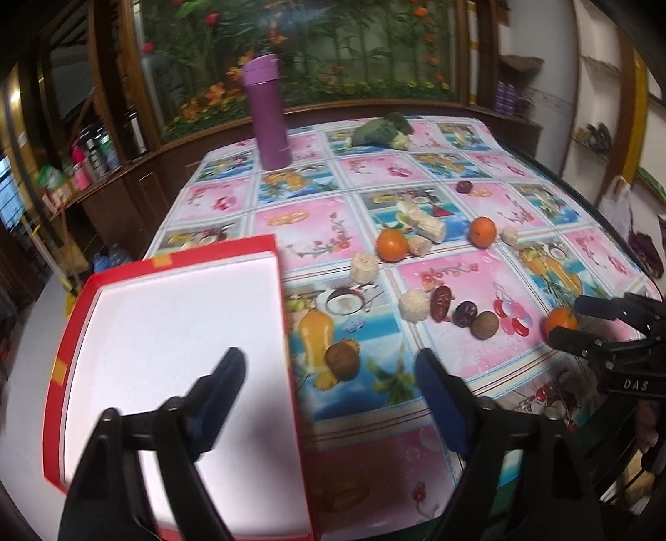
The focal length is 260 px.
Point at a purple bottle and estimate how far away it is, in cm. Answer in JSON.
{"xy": [260, 72], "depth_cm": 30.4}
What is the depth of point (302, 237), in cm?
29.1
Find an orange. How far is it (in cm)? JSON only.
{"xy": [391, 243], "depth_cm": 23.6}
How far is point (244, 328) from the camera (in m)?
0.204
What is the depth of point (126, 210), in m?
1.079
